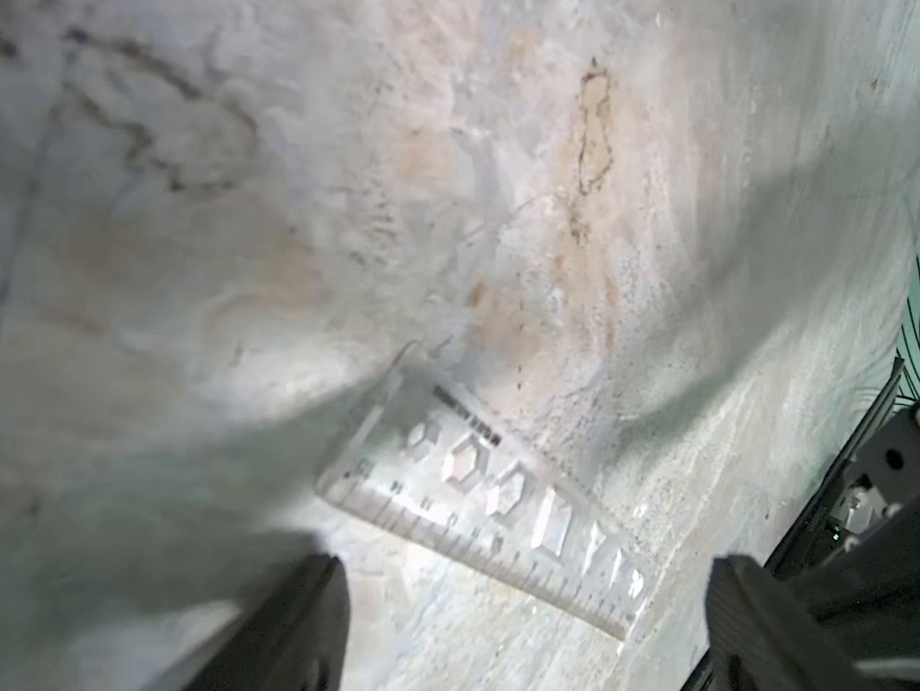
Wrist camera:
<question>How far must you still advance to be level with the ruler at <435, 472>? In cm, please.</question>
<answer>Approx. 2.2 cm.</answer>
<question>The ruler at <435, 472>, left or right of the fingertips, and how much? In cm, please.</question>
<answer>Left by 2.0 cm.</answer>
